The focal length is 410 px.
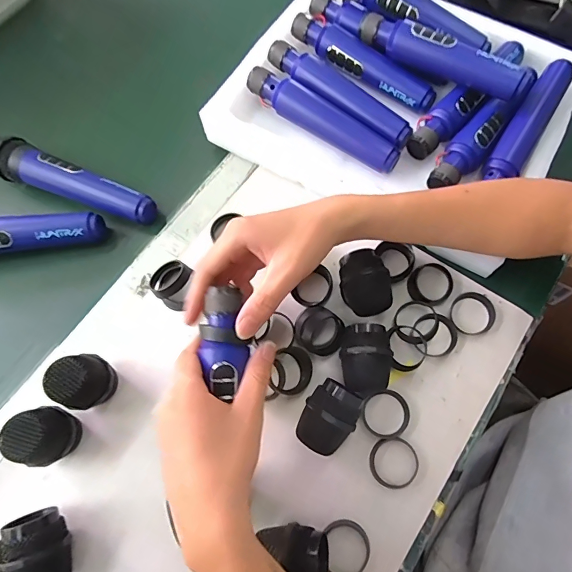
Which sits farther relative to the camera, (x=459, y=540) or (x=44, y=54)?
(x=44, y=54)

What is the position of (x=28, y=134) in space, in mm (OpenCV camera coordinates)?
(-332, -196, 570)

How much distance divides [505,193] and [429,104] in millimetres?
167

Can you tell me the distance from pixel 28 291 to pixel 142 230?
143 millimetres

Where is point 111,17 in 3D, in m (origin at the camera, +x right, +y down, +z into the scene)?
(-0.240, -0.375, 0.608)

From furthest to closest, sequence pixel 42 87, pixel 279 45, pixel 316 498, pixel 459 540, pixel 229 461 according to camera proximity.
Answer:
pixel 42 87, pixel 279 45, pixel 459 540, pixel 316 498, pixel 229 461

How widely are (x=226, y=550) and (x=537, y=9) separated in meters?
0.715

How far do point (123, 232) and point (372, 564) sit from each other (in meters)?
0.424

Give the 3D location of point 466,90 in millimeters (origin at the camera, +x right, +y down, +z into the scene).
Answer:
(197, -211, 430)

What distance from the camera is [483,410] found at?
0.371 metres

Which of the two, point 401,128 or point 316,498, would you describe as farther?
point 401,128

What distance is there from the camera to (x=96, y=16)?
60.9 centimetres

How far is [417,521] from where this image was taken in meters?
0.345

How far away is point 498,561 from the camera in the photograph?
1.274 ft

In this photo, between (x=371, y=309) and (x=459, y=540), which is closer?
(x=371, y=309)

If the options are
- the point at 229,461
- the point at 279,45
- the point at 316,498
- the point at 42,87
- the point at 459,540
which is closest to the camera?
the point at 229,461

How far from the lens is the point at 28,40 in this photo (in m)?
0.604

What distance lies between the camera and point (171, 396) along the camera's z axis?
0.925 feet

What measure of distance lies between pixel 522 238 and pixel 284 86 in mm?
299

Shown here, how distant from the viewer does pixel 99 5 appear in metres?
0.611

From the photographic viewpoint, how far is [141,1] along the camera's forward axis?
0.608 metres

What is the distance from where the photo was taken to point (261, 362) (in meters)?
0.309

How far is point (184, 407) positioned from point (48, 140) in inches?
18.63
